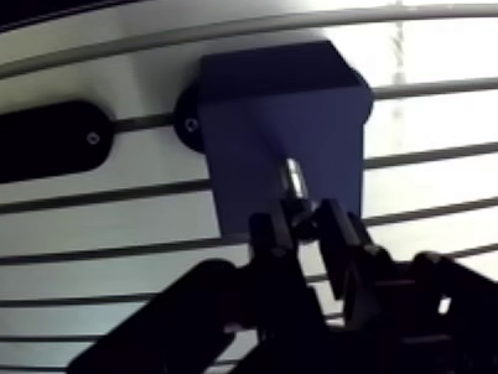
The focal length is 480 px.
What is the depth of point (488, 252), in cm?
35.4
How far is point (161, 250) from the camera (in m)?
0.346
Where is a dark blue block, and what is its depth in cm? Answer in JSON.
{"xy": [284, 94], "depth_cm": 20.4}
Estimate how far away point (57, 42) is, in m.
0.258
